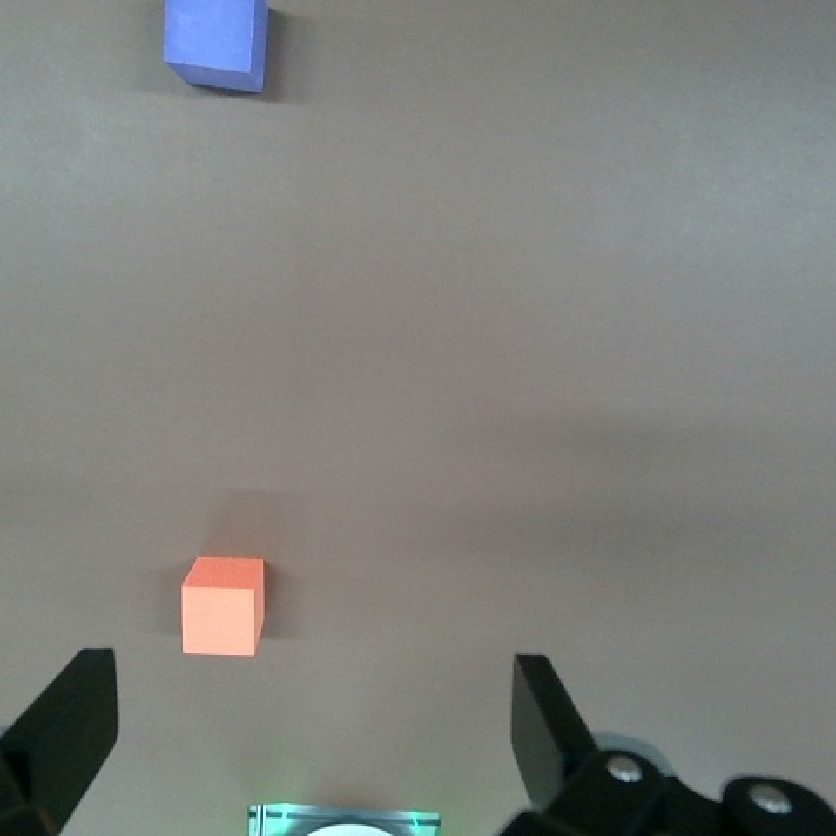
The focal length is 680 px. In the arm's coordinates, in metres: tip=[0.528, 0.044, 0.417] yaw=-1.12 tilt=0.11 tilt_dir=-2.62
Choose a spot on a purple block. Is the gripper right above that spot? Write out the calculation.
Purple block: at (215, 37)
Where the gripper would land: (343, 381)
Error right in the picture ≈ -0.082 m
Error up in the picture ≈ 0.251 m
Picture right, in the arm's axes = (cos(yaw), sin(yaw)) = (cos(-1.12), sin(-1.12)) = (0.436, -0.900)
Picture up, in the arm's axes = (-sin(yaw), cos(yaw)) = (0.900, 0.436)
Move = error right · picture right + error up · picture up = -0.082 · (0.436, -0.900) + 0.251 · (0.900, 0.436) = (0.190, 0.183) m
Target = tip + move = (0.528, 0.044) + (0.190, 0.183) = (0.718, 0.227) m
Distance to move = √(0.190² + 0.183²) = 0.264 m
Lined up (within 0.02 m)? 0.264 ≥ 0.02, so no
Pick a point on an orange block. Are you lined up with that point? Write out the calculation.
Orange block: at (223, 605)
Where the gripper would land: (343, 381)
Error right in the picture ≈ -0.103 m
Error up in the picture ≈ -0.180 m
Picture right, in the arm's axes = (cos(yaw), sin(yaw)) = (cos(-1.12), sin(-1.12)) = (0.436, -0.900)
Picture up, in the arm's axes = (-sin(yaw), cos(yaw)) = (0.900, 0.436)
Move = error right · picture right + error up · picture up = -0.103 · (0.436, -0.900) + (-0.180) · (0.900, 0.436) = (-0.207, 0.014) m
Target = tip + move = (0.528, 0.044) + (-0.207, 0.014) = (0.321, 0.058) m
Distance to move = √((-0.207)² + 0.014²) = 0.207 m
Lined up (within 0.02 m)? 0.207 ≥ 0.02, so no
